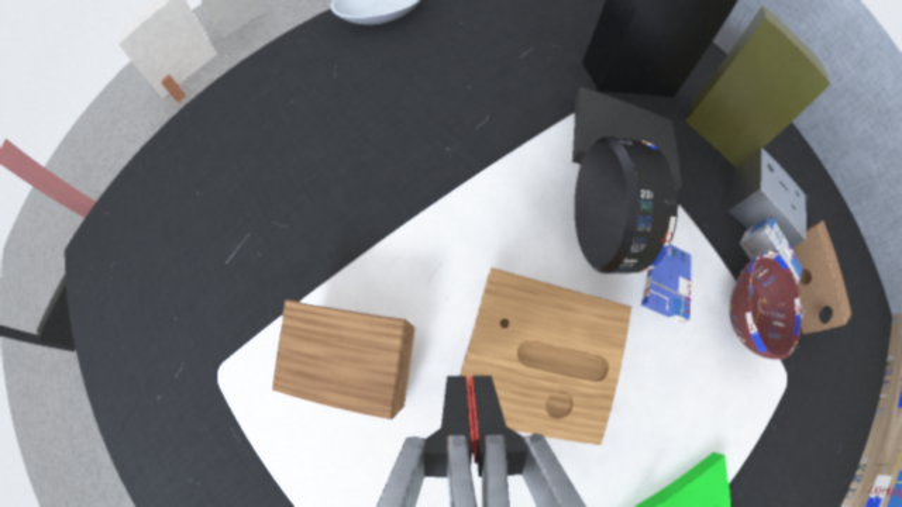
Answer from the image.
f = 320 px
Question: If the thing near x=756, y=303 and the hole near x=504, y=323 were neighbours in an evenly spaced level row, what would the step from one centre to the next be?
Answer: Approx. 23.0 cm.

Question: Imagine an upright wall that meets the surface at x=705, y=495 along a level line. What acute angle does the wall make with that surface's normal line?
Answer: Approx. 0°.

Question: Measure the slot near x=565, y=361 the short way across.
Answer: Approx. 1.7 cm.

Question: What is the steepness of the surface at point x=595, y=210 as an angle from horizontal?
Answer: Approx. 90°.

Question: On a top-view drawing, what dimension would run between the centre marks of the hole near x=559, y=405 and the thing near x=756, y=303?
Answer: Approx. 20.2 cm.

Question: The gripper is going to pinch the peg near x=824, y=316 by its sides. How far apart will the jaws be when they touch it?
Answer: Approx. 1.5 cm.

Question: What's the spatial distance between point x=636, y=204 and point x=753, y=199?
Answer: Approx. 19.3 cm.

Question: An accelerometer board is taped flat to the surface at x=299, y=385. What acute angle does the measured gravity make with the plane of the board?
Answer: Approx. 90°.

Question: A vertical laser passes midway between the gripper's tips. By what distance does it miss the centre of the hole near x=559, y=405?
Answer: Approx. 5.8 cm.

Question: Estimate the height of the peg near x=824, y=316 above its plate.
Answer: Approx. 1.1 cm.

